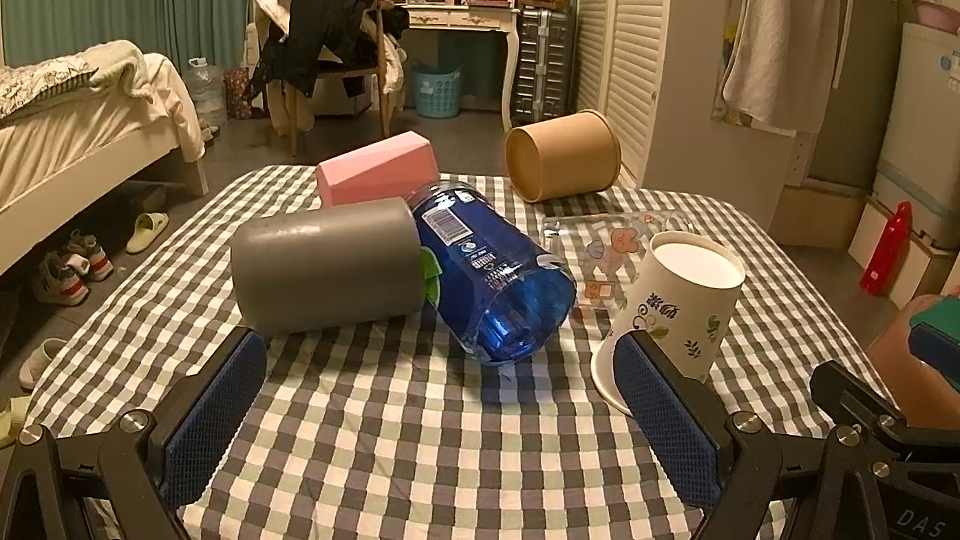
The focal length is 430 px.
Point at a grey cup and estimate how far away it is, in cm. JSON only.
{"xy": [327, 267], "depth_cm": 21.3}
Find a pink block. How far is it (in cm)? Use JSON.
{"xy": [379, 178], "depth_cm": 34.9}
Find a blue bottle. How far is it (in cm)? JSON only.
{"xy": [493, 271], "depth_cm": 19.8}
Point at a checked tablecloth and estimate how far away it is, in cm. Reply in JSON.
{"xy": [441, 443], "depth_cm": 17.4}
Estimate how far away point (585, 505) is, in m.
0.14
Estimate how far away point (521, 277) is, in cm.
19.2
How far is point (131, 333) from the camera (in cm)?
21.2
